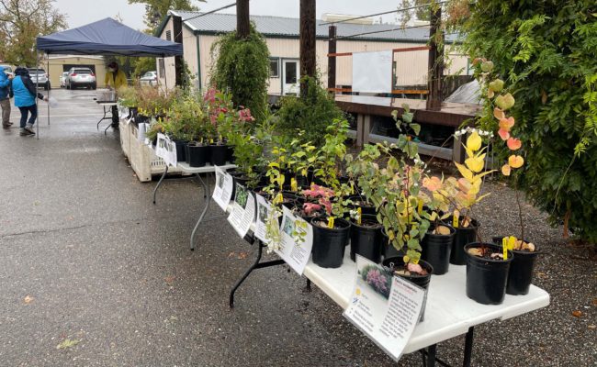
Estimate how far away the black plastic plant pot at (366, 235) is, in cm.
202.9
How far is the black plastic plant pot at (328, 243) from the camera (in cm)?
202.9
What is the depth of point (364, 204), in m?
2.32
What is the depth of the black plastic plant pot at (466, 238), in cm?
197.2
